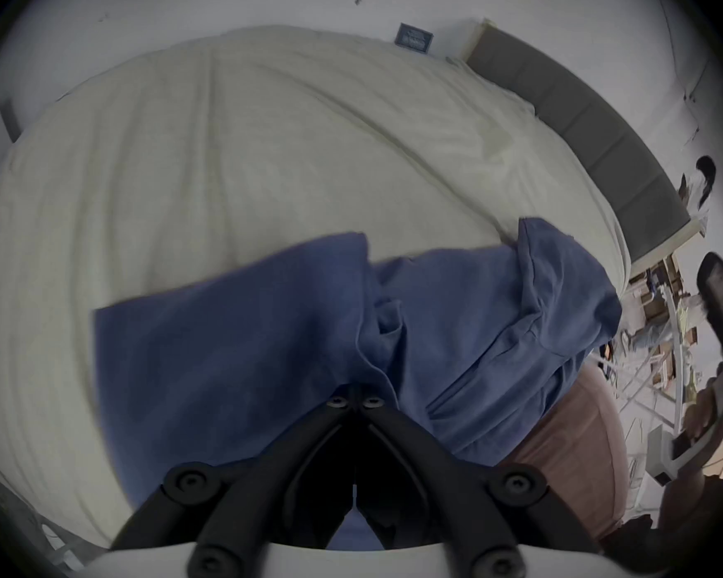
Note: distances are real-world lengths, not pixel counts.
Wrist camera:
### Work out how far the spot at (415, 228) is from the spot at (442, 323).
8.2cm

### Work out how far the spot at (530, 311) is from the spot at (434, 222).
11.9cm

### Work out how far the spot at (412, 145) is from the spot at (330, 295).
21.8cm

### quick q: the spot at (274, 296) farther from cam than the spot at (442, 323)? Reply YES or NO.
NO

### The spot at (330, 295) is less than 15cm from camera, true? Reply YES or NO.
YES

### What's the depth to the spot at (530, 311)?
17.6cm

